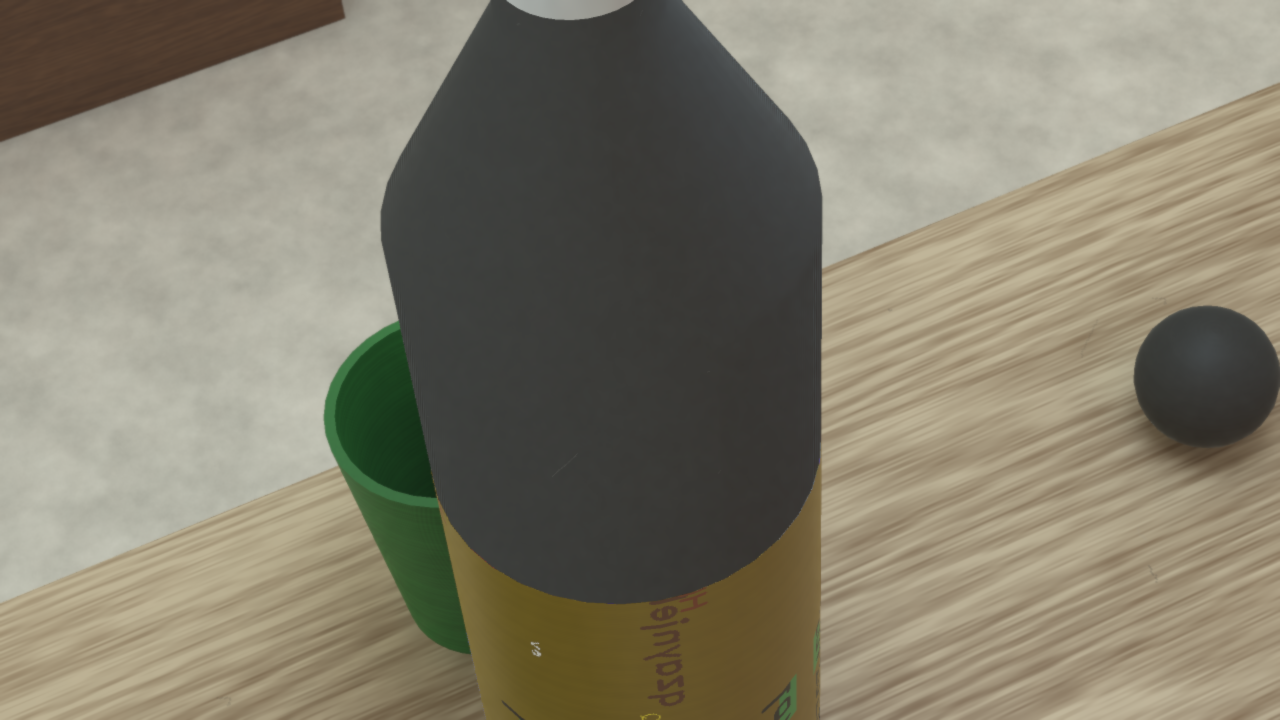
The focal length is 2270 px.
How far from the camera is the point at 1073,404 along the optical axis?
2.308 feet

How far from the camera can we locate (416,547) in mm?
606

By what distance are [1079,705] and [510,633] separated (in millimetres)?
202

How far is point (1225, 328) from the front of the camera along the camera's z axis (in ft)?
2.179

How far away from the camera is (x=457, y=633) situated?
0.648 metres

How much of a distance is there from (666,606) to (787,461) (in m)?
0.042

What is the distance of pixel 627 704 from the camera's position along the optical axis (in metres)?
0.515

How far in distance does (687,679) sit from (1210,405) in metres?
0.225

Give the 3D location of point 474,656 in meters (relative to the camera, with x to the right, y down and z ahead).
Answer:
(-0.040, 0.072, 0.550)

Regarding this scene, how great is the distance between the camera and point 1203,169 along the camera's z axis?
763mm

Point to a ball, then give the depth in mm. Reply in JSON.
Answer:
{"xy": [1207, 376], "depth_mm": 659}

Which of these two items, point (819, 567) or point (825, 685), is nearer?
point (819, 567)

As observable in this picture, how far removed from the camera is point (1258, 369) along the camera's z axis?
66.2cm

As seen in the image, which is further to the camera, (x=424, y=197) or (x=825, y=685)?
(x=825, y=685)

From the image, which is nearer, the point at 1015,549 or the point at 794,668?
the point at 794,668

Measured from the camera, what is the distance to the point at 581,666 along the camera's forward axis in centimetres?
50.5

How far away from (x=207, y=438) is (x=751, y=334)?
4.972ft

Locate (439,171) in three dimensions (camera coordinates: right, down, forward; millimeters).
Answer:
(-38, -35, 425)
